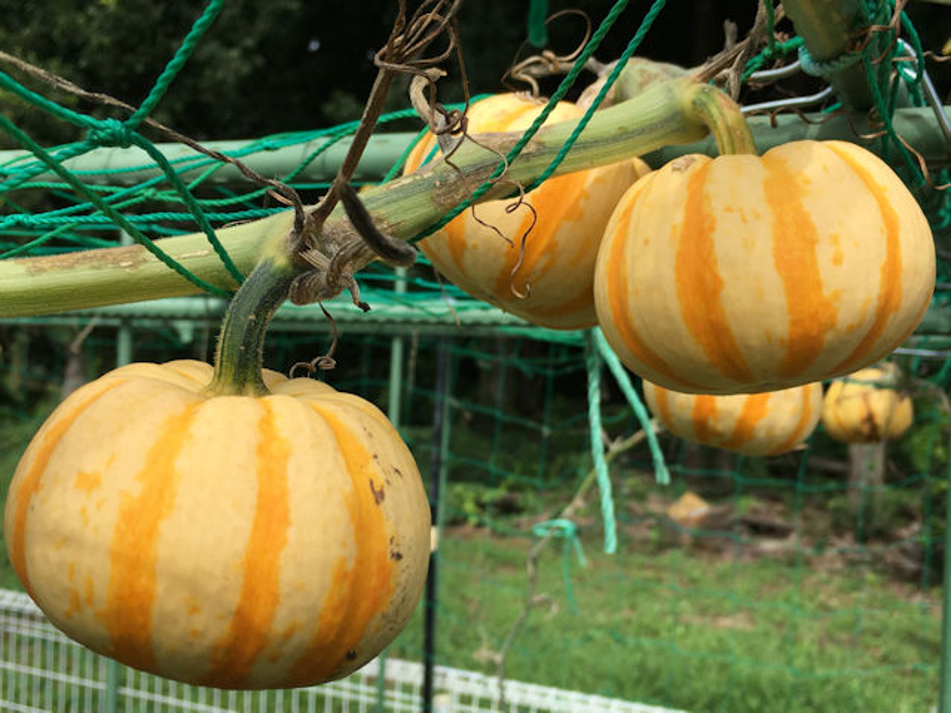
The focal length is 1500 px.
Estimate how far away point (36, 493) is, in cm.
57.9
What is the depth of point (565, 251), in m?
0.72
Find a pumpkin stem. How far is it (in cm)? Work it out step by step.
Location: (250, 327)
Edges: (226, 394), (277, 253)
Size in pixels = √((277 − 226)² + (394 − 253)²) = 150 px
True size ≈ 5.9 cm
Distance from the camera = focal length × true size ÷ size in pixels = 1500 × 5.9 ÷ 150 = 59.0 cm
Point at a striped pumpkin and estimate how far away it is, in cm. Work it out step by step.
Location: (764, 269)
Edges: (595, 296), (930, 239)
Size in pixels = √((930 − 595)² + (296 − 239)²) = 340 px
True size ≈ 14.2 cm
Distance from the camera = focal length × true size ÷ size in pixels = 1500 × 14.2 ÷ 340 = 62.6 cm
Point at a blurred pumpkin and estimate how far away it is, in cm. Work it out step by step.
Location: (529, 236)
Edges: (526, 97), (532, 323)
Size in pixels = √((532 − 526)² + (323 − 97)²) = 226 px
True size ≈ 10.9 cm
Distance from the camera = focal length × true size ÷ size in pixels = 1500 × 10.9 ÷ 226 = 72.3 cm
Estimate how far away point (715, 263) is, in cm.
61.9
